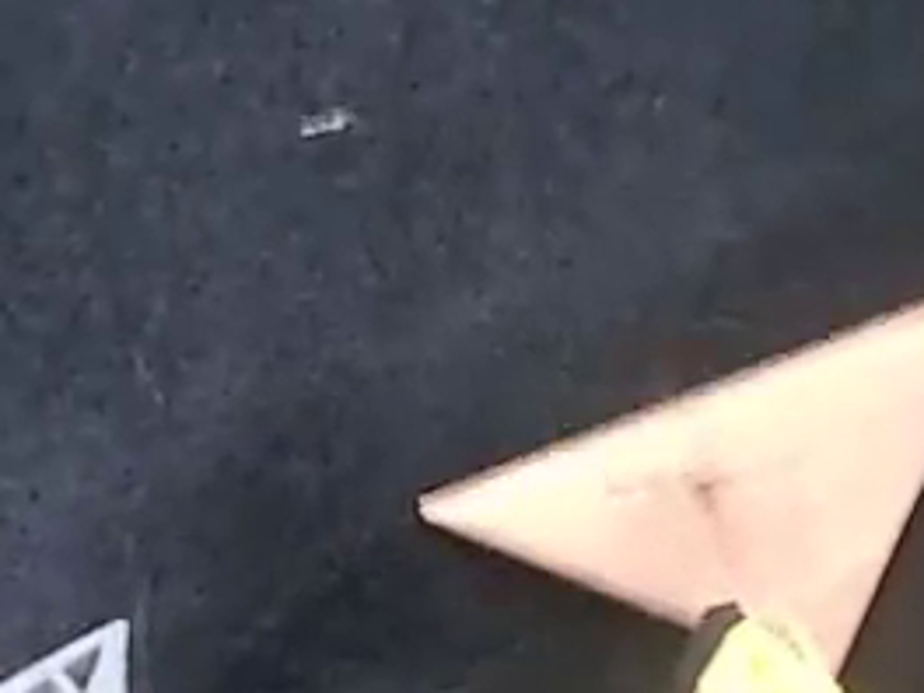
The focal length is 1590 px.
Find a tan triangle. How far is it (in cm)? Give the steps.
Location: (764, 488)
Endpoints: (711, 386), (810, 637)
Size in the image = sqrt((810 - 711)^2 + (637 - 386)^2) = 270 px
True size ≈ 2.1 cm
Depth = focal length * true size / size in the image = 1590 * 2.1 / 270 = 12.4 cm
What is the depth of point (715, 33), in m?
0.128
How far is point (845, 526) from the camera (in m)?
0.125
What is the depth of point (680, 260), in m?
0.129
